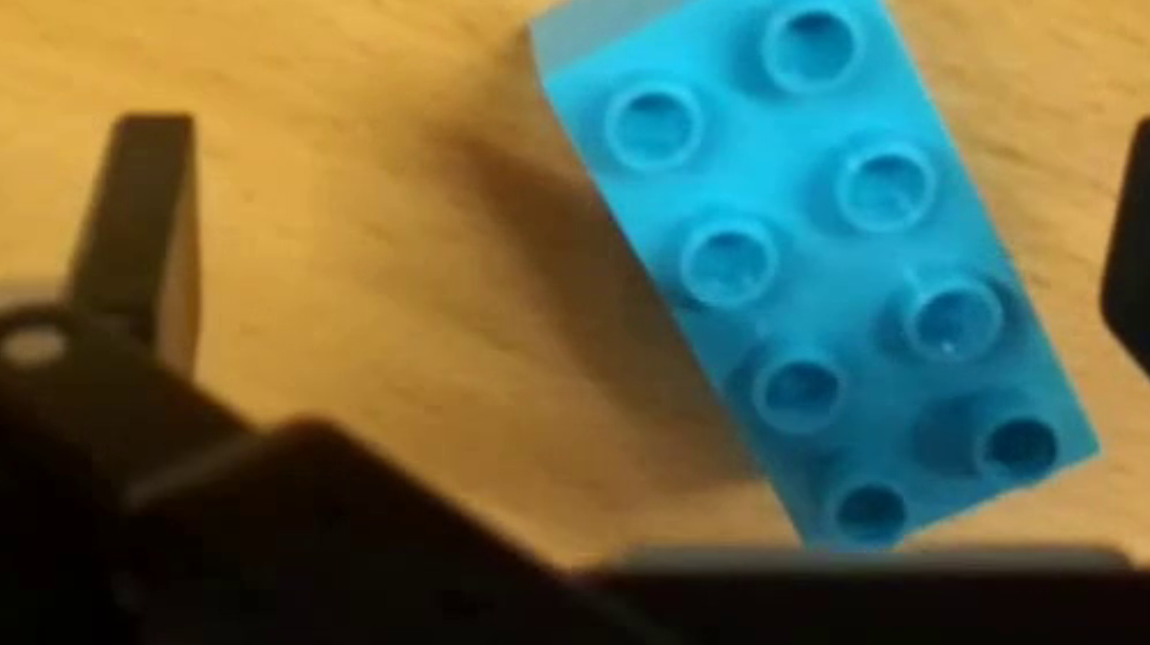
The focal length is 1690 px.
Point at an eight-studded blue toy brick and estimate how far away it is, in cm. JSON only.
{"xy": [800, 229], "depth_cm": 16.3}
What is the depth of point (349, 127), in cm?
18.3
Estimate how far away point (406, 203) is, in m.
0.19
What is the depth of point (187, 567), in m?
0.09
